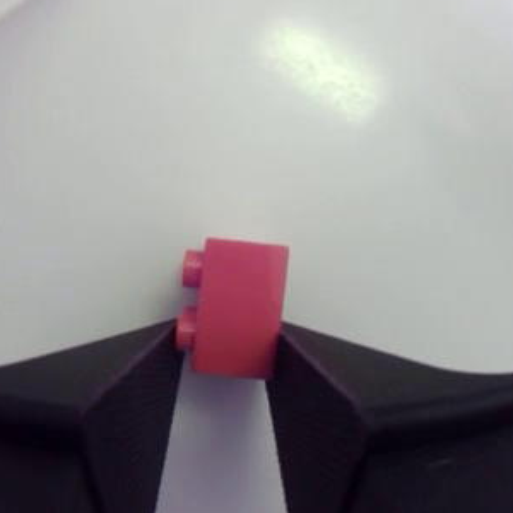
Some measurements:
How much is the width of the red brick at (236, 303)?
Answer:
About 23mm
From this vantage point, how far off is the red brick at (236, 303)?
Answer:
About 95mm
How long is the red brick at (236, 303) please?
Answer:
About 35mm
